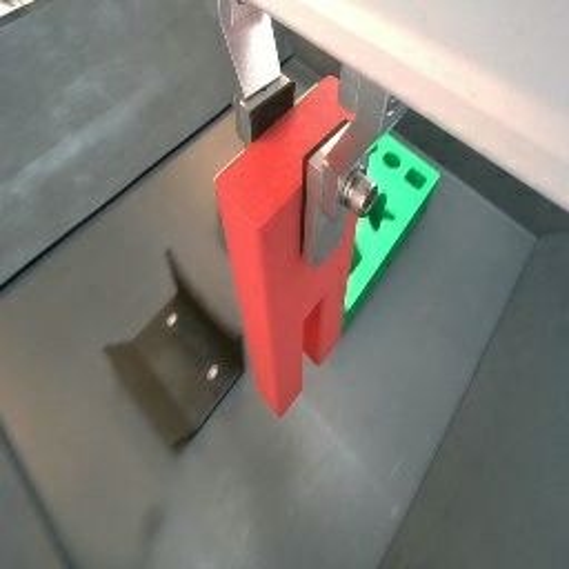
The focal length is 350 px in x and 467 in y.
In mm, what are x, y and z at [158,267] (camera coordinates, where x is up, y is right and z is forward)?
(17, -163, 474)

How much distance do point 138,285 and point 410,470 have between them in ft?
1.23

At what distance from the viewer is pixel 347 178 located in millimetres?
115

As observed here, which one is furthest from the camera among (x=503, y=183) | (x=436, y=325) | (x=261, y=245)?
(x=503, y=183)

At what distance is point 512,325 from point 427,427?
156 millimetres

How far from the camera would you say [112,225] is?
500 millimetres

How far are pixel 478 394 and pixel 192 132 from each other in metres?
0.50

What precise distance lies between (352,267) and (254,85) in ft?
1.15

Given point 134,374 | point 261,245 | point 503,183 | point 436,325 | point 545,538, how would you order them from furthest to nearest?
point 503,183 > point 436,325 > point 134,374 > point 545,538 > point 261,245

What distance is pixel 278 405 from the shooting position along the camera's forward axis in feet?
0.76

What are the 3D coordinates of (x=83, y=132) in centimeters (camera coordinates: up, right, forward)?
(16.4, -27.9, 49.2)

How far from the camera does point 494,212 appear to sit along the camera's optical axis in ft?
1.76

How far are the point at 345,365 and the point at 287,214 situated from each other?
12.61 inches

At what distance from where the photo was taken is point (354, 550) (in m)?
0.35

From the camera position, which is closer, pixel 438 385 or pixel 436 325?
pixel 438 385

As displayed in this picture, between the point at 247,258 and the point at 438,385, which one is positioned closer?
the point at 247,258

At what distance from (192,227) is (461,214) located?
16.06 inches

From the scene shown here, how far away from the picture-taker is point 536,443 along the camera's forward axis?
324 mm

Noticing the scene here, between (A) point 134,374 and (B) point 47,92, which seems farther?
(B) point 47,92

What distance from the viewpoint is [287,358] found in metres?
0.20

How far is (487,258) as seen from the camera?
49.8 cm

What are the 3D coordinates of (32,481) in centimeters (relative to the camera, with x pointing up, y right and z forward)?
(-15.6, -25.9, 36.3)

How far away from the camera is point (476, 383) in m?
0.41
